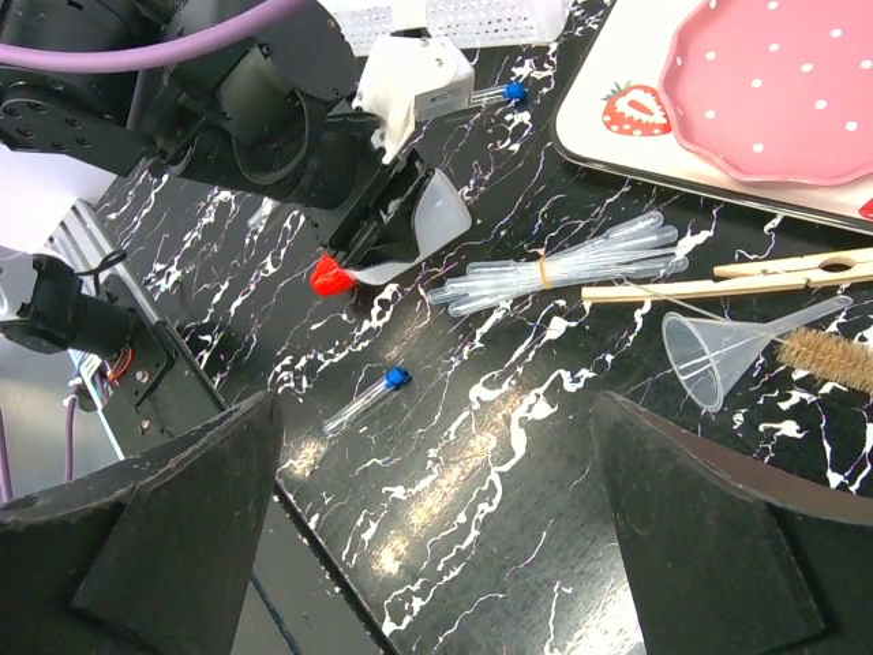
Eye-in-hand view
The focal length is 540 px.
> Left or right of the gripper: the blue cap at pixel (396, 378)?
Left.
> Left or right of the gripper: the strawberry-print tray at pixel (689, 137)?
Right.
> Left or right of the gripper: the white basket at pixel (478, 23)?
Right.
